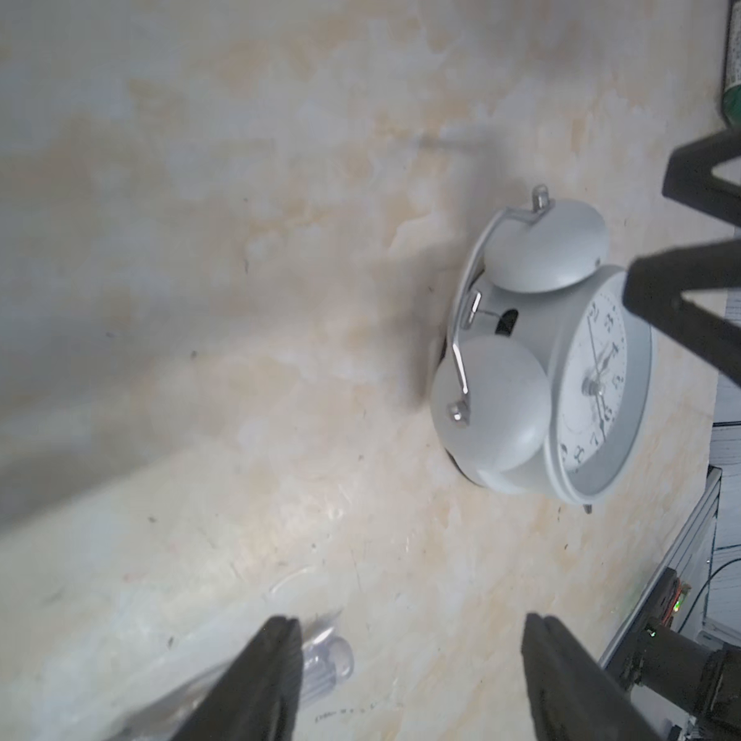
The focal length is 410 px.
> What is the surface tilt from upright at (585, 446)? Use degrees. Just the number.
86
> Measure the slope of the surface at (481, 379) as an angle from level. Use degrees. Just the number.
74
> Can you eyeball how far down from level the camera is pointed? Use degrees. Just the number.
52
